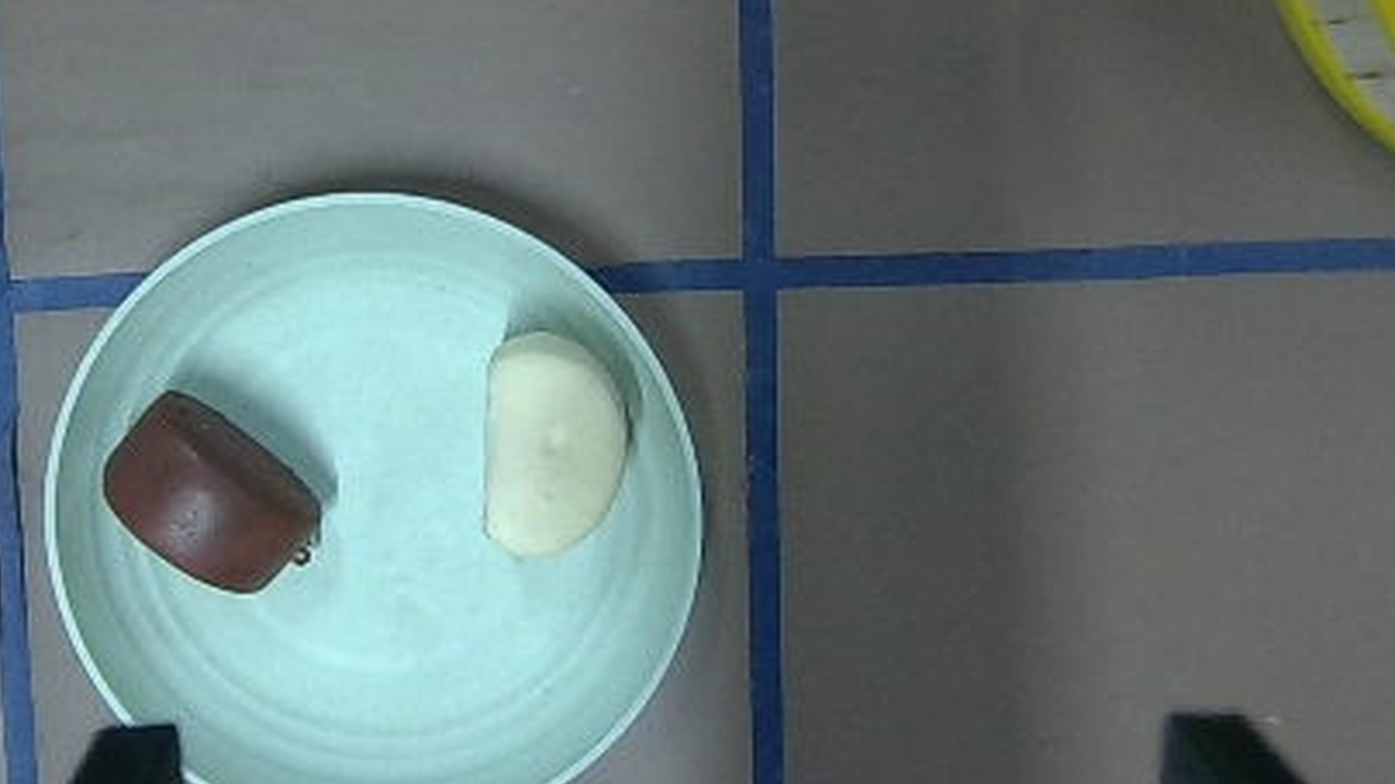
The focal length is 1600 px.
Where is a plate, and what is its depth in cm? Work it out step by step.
Pixel: (391, 716)
Edge pixels: (46, 518), (702, 518)
Apparent span = 702 - 46 = 656 px
Physical span ≈ 20.1 cm
Distance from the camera = focal length · physical span / apparent span = 1600 · 20.1 / 656 = 49.0 cm
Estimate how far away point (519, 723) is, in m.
0.507
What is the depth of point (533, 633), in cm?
51.0
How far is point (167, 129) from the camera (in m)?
0.506
